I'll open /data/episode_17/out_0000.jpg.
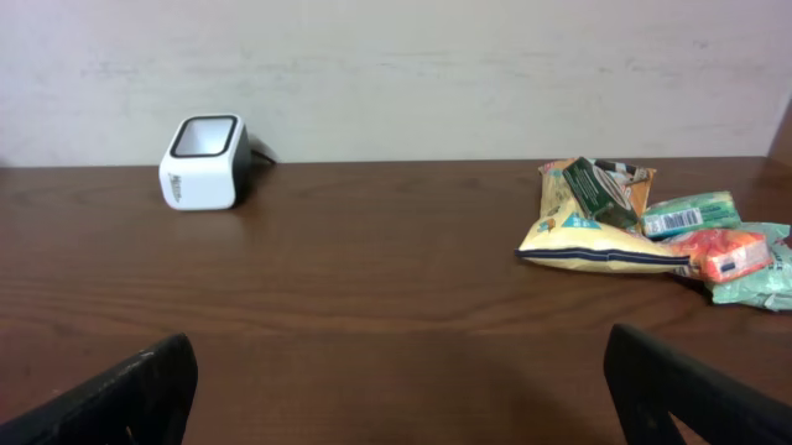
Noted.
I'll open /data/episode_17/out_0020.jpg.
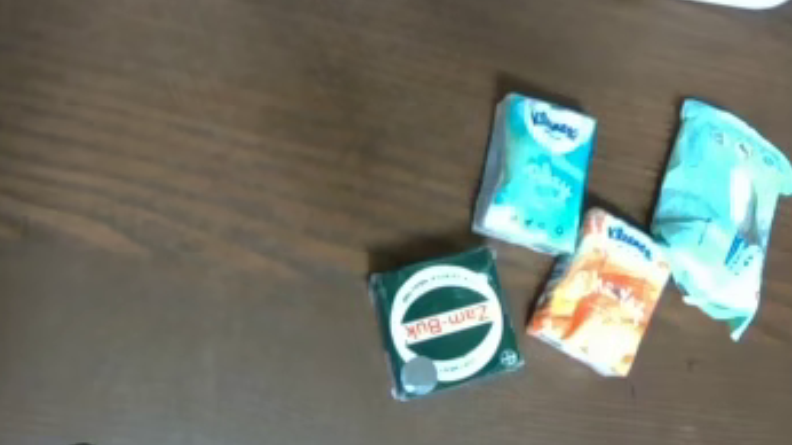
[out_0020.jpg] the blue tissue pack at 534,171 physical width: 2.1 in
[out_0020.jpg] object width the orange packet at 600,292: 2.2 in
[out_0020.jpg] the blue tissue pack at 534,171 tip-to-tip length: 3.0 in
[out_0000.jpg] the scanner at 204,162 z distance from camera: 18.8 in
